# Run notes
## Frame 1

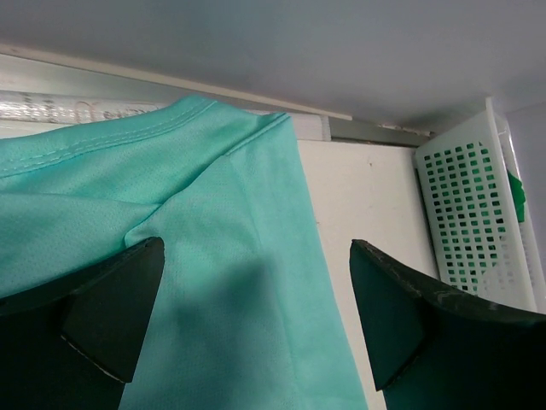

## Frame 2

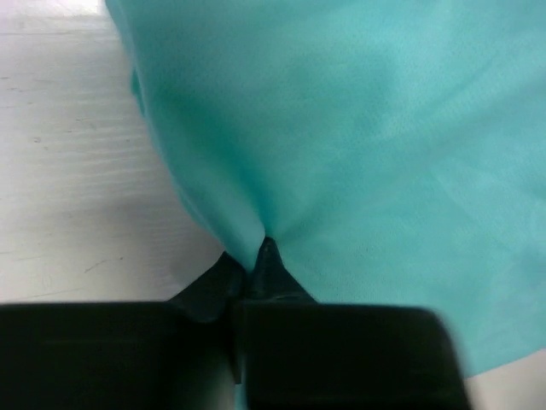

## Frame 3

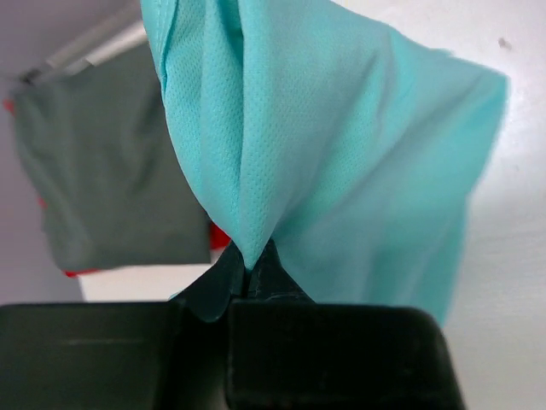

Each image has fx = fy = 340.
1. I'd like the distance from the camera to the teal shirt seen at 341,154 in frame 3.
approximately 13.9cm
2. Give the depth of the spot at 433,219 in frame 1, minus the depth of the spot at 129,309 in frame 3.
41.5cm
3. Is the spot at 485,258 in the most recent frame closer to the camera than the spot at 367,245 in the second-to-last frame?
no
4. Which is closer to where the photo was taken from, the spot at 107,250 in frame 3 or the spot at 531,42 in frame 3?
the spot at 531,42 in frame 3
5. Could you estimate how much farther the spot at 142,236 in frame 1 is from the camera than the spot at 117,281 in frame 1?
approximately 3.3cm
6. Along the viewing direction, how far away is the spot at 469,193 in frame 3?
approximately 25.2cm
